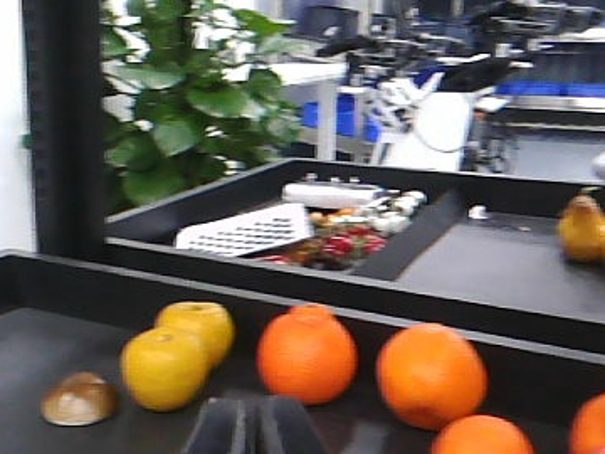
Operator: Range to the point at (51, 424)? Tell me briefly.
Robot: 29.3 in from the camera.
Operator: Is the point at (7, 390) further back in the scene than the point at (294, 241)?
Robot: No.
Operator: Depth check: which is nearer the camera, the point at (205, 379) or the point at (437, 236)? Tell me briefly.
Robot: The point at (205, 379) is in front.
